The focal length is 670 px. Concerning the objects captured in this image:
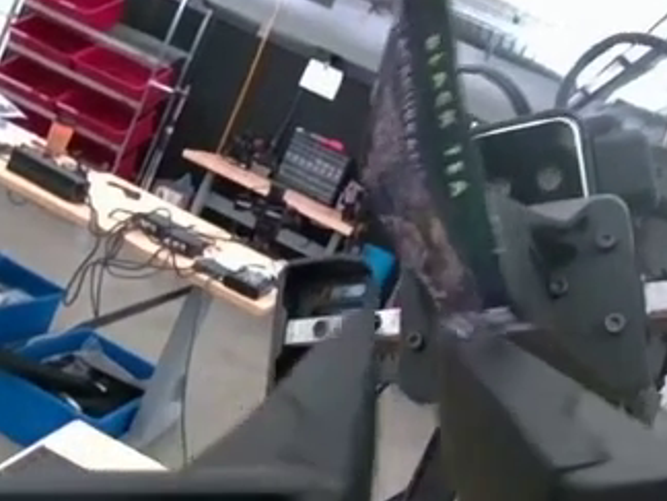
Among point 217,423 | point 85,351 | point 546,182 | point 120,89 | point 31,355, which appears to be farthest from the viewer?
point 120,89

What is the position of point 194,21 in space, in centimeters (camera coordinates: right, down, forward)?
(-102.5, -168.9, 487.3)

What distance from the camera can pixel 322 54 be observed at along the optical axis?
16.039ft

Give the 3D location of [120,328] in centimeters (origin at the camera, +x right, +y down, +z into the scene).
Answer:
(-104.3, 38.1, 330.0)

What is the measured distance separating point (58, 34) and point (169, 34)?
78.6 cm

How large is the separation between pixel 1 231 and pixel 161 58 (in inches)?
75.72

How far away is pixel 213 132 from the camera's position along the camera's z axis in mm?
4876

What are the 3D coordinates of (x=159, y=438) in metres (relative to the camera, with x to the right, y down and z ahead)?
(-0.627, 0.675, 2.440)

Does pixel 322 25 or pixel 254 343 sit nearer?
pixel 254 343

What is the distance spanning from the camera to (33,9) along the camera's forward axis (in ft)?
15.517

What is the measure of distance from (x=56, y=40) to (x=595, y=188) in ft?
17.048

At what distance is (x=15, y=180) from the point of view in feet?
6.589

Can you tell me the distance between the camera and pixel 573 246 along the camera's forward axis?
18.6 centimetres

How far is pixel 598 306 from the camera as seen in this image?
18.0cm

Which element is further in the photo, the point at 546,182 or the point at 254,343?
the point at 254,343

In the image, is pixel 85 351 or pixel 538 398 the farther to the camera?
pixel 85 351

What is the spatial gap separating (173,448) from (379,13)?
359.1cm

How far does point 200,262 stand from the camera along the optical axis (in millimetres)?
1984

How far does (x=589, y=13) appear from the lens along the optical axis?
4.004m

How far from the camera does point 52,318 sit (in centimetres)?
279.5

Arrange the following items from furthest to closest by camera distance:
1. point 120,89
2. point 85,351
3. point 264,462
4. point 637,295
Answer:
point 120,89 → point 85,351 → point 637,295 → point 264,462

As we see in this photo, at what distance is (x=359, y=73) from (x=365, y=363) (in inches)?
194.56

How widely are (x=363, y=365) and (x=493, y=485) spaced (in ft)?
0.066
